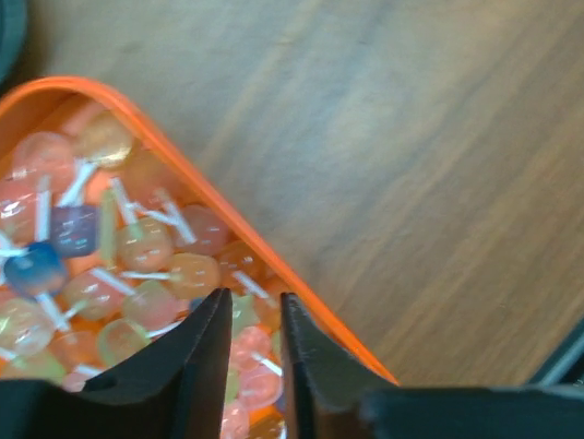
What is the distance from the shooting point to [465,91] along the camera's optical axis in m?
0.206

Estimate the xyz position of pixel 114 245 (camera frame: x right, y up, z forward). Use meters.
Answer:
(-0.073, -0.011, 0.172)

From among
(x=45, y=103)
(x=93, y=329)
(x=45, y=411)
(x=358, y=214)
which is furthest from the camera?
(x=358, y=214)

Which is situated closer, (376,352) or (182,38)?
(182,38)

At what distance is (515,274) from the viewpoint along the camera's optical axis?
0.239 meters

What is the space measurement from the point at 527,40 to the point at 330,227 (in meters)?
0.132

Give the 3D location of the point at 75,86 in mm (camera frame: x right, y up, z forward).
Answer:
(-78, 48, 152)

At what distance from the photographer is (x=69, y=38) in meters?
0.159

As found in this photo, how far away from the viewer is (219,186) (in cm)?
18.5

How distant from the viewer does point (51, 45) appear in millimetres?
157

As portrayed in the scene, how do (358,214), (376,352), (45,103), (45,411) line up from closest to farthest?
1. (45,411)
2. (45,103)
3. (358,214)
4. (376,352)

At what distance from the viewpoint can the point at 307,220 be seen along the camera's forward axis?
0.198 m

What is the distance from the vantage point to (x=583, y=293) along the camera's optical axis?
0.255 metres

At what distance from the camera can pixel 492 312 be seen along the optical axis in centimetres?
24.0

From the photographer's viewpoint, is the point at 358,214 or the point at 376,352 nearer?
the point at 358,214

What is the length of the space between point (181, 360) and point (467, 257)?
18.5 cm

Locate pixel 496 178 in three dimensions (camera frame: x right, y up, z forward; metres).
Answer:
(0.105, 0.021, 0.221)

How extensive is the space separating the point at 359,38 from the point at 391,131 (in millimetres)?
43

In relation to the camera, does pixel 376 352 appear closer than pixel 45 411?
No

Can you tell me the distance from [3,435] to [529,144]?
24.6cm

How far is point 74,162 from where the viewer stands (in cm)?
16.2

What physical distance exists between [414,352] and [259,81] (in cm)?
16.2

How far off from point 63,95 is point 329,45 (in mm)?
109
